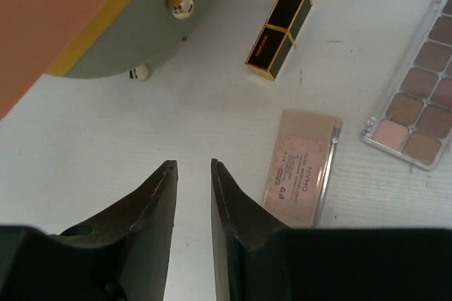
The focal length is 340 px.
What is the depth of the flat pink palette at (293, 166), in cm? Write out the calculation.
Real size: about 4.4 cm
Opposite edges: (271, 161), (328, 175)
Size in pixels = sqrt((328 - 271)^2 + (175 - 161)^2) = 59 px
Distance from the camera = focal length * real size / size in pixels = 340 * 4.4 / 59 = 25.4 cm
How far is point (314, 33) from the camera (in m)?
0.287
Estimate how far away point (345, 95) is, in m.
0.266
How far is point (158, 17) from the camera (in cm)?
28.8
